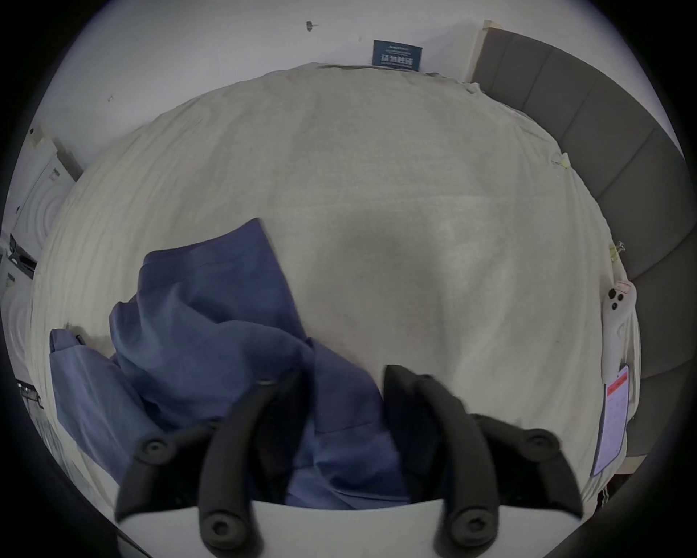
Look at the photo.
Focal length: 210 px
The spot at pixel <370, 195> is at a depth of 6.4 inches.
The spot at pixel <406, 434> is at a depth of 3.1 inches.
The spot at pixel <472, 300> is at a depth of 5.2 inches.
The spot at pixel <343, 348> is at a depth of 4.8 inches.
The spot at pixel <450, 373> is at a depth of 4.6 inches.
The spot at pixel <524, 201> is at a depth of 6.5 inches.
